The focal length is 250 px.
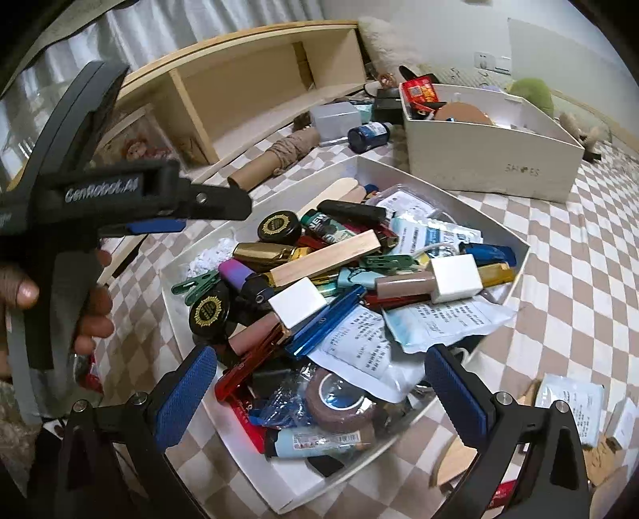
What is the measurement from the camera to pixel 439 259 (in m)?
0.168

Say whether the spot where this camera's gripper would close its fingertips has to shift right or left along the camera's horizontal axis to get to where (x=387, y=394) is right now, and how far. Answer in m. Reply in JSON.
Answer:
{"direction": "right", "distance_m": 0.035}

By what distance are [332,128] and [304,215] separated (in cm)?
26.4

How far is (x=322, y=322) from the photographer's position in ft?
0.558

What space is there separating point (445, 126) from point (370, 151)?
0.583 ft

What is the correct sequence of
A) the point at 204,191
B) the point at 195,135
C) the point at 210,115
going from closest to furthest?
the point at 204,191 < the point at 195,135 < the point at 210,115

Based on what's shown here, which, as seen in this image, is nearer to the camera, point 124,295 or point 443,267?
point 443,267

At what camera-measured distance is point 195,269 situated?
233 mm

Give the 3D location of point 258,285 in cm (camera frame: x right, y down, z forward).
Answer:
(-5.0, 0.8, 19.3)

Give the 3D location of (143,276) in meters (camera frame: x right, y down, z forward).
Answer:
(-0.276, 0.001, 0.315)

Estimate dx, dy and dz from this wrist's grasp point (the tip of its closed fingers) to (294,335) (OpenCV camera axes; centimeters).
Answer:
(-1.9, 0.5, 3.9)

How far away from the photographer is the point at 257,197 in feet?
1.181

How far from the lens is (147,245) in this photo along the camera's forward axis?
0.367m

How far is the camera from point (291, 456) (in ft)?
0.449

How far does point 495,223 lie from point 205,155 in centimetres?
52.7

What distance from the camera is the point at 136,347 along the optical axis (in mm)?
235

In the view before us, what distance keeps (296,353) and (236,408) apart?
78mm

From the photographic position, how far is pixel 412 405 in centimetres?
13.7

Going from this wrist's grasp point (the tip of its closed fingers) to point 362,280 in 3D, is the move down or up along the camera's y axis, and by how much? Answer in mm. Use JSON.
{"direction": "up", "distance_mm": 33}

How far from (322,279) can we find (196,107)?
0.666 m

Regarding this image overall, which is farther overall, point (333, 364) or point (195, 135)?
point (195, 135)

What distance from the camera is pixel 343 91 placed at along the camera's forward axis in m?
0.649

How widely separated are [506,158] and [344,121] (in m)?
0.298

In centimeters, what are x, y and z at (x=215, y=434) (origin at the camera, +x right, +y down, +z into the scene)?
(-9.1, 13.6, 16.7)

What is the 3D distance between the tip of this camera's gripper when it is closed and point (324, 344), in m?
0.037

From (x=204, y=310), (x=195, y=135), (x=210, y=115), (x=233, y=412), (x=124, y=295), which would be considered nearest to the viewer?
(x=233, y=412)

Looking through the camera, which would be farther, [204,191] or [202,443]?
[202,443]
